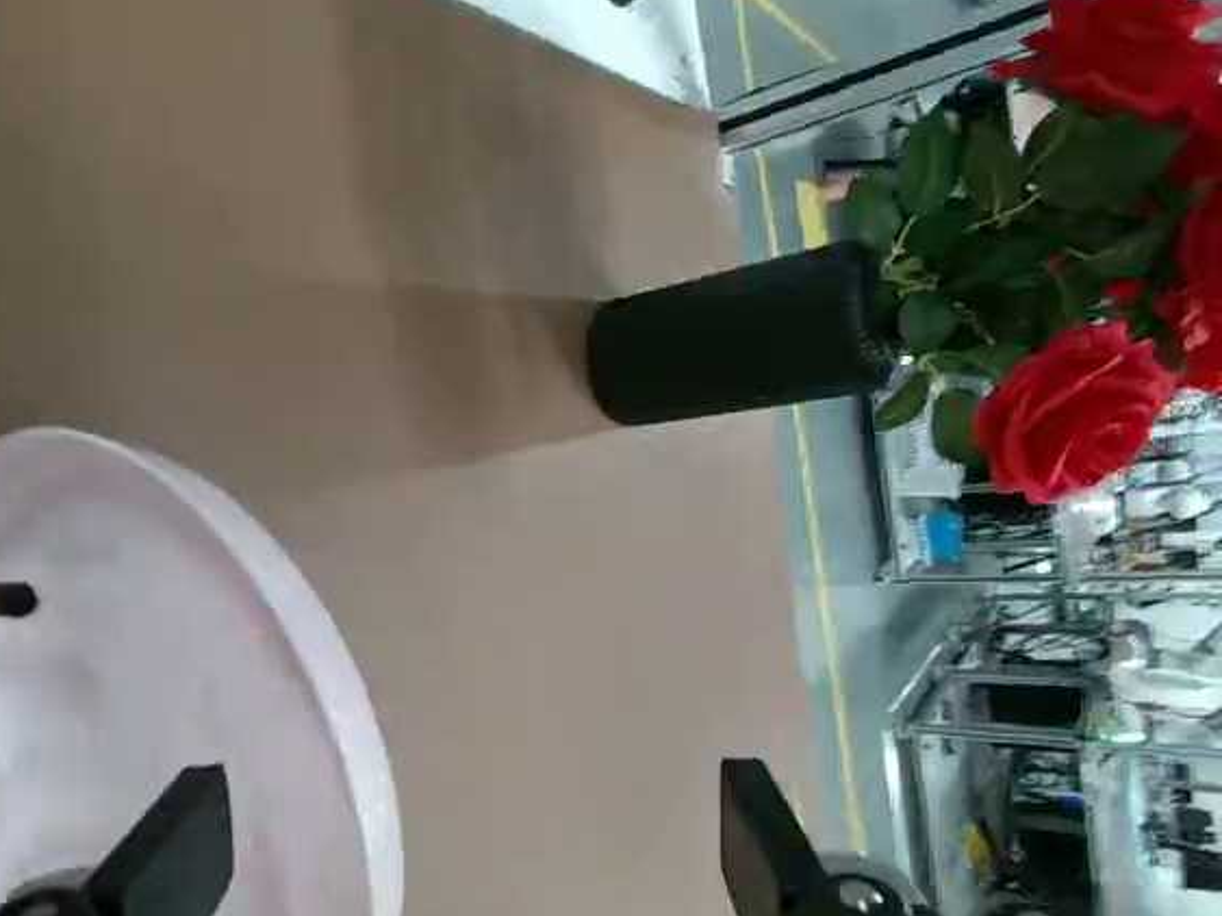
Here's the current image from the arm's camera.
Q1. Compared to 0.07 m, is the black vase located at (745,337) wider? Yes or no?
A1. Yes

Q2. What's the camera's distance to the black vase located at (745,337) in metres? Just the number.
A2. 0.52

Q3. Next: overall length of the black vase located at (745,337). (Unit: metres) Just the number.
A3. 0.20

